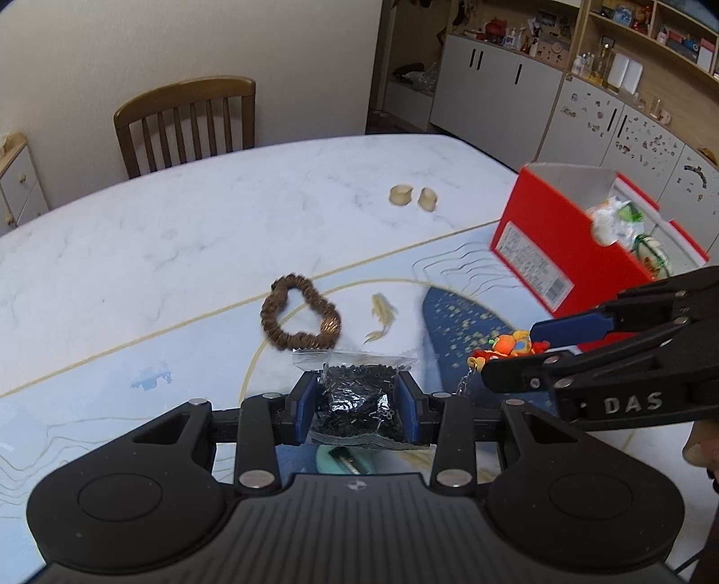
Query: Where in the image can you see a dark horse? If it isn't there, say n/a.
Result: n/a
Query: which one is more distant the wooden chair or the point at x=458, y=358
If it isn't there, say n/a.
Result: the wooden chair
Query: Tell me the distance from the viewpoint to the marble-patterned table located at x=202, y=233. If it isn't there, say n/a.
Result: 33.2 cm
